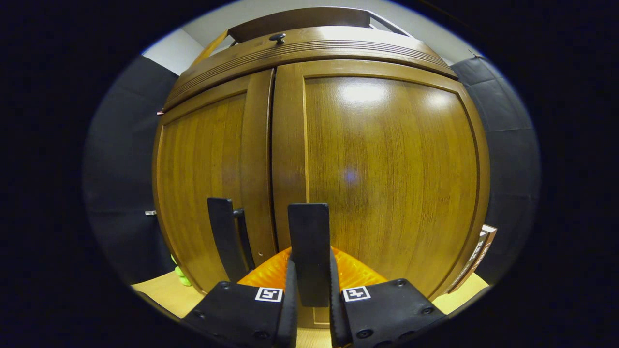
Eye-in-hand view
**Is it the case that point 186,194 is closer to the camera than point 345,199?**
No.

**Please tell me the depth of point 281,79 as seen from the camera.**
About 15.0 cm.

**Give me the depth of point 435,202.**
About 12.5 cm.

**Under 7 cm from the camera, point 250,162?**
No.

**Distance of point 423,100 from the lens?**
About 12.4 cm.

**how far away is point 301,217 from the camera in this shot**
About 10.7 cm.

